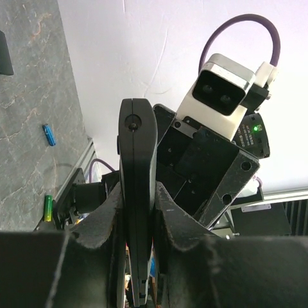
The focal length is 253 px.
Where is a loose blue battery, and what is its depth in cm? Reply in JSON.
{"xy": [49, 135], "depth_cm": 45.3}
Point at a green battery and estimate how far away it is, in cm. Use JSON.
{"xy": [47, 209], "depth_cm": 40.4}
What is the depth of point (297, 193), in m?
0.872
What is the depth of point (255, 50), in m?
0.720
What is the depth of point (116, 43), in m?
0.697
